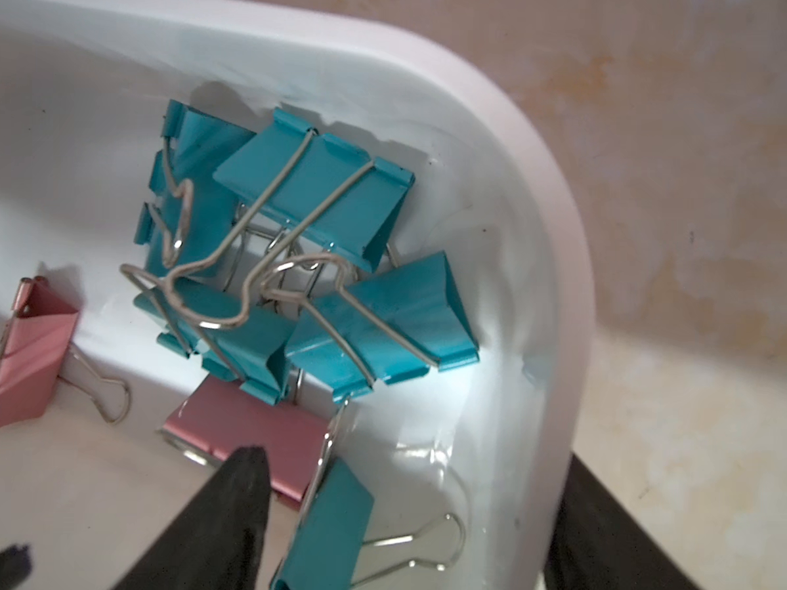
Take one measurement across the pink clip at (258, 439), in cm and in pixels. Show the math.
Actual span: about 5.1 cm
Endpoints: (184, 403), (316, 467)
Span in the image = sqrt((316 - 184)^2 + (467 - 403)^2) = 147 px
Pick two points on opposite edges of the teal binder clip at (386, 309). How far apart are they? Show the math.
Actual span: about 5.7 cm
Endpoints: (290, 336), (456, 290)
Span in the image = sqrt((456 - 290)^2 + (336 - 290)^2) = 172 px
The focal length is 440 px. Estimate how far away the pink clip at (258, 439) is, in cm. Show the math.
Distance from the camera = focal length * actual span / span in the image = 440 * 5.1 / 147 = 15.3 cm
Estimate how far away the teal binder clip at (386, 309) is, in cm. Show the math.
Distance from the camera = focal length * actual span / span in the image = 440 * 5.7 / 172 = 14.6 cm
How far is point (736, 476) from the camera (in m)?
0.134
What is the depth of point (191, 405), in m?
0.156
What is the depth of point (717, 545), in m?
0.136
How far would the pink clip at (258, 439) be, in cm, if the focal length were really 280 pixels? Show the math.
Distance from the camera = focal length * actual span / span in the image = 280 * 5.1 / 147 = 9.7 cm
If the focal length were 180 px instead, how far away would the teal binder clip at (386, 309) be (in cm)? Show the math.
Distance from the camera = focal length * actual span / span in the image = 180 * 5.7 / 172 = 6.0 cm
